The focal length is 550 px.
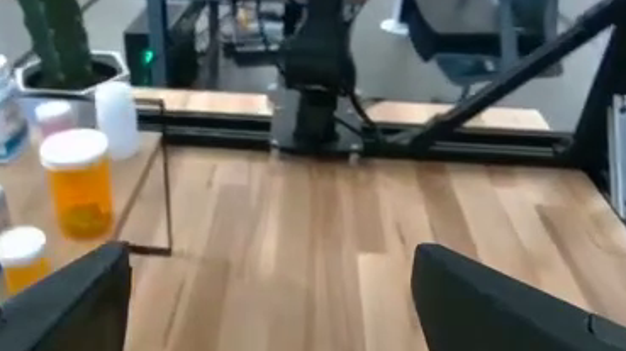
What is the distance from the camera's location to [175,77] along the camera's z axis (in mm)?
2072

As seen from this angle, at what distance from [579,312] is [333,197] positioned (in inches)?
24.51

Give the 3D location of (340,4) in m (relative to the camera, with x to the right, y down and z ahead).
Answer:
(0.031, -0.210, 0.683)

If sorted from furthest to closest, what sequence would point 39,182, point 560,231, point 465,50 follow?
point 465,50
point 560,231
point 39,182

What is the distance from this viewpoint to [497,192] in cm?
74.0

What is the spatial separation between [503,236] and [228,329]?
34.1 cm

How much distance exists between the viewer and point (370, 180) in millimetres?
741

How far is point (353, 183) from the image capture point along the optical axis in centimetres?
73.4

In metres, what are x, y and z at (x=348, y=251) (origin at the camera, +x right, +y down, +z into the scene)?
(0.036, 0.083, 0.614)

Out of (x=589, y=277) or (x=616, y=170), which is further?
(x=616, y=170)

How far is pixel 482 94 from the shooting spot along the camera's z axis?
740mm

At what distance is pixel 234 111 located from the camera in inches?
34.95

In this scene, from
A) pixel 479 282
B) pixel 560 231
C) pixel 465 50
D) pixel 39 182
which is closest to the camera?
pixel 479 282

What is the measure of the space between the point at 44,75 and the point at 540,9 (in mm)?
1852

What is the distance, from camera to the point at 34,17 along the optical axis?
0.587 meters

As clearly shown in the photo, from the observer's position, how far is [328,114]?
2.514 feet

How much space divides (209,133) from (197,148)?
2.8cm

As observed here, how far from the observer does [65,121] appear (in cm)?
41.0

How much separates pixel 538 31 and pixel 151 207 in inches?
72.60

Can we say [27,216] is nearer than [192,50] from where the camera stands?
Yes

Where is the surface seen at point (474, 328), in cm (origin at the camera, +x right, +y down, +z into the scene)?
(2.4, 2.4, 8.9)

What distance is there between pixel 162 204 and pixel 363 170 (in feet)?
0.909

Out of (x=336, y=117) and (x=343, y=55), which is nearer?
(x=343, y=55)
